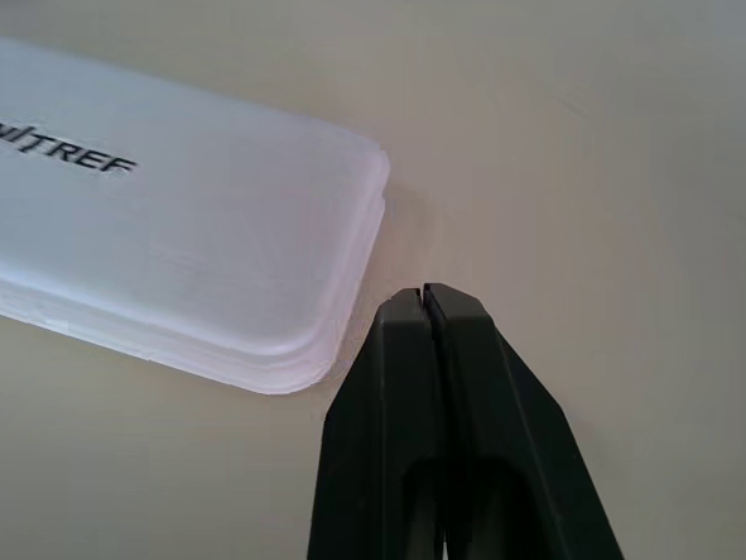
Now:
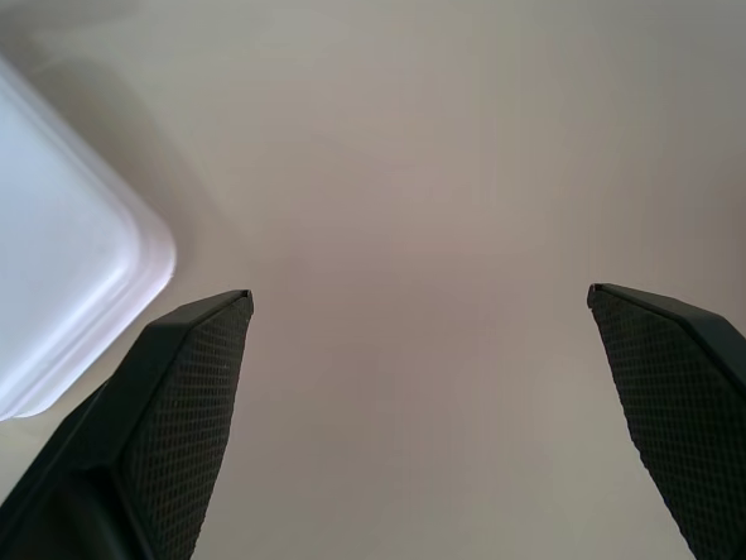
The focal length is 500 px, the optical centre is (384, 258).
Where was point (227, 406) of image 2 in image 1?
on the gripper
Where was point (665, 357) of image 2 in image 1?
on the gripper
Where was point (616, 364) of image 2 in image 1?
on the gripper
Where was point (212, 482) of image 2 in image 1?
on the gripper
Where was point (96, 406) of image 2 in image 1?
on the gripper
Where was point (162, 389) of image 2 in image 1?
on the gripper
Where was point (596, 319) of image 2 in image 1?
on the gripper
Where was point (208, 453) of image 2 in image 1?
on the gripper
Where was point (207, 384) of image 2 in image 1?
on the gripper
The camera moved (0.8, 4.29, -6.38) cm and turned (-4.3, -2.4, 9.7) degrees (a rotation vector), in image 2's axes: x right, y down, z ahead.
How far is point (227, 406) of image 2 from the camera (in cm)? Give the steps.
Match in image 1: it moves with the camera, so can't triangulate
Depth by eye ≈ 8.6 cm
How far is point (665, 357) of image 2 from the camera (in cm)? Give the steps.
Match in image 1: it moves with the camera, so can't triangulate
Depth by eye ≈ 7.5 cm
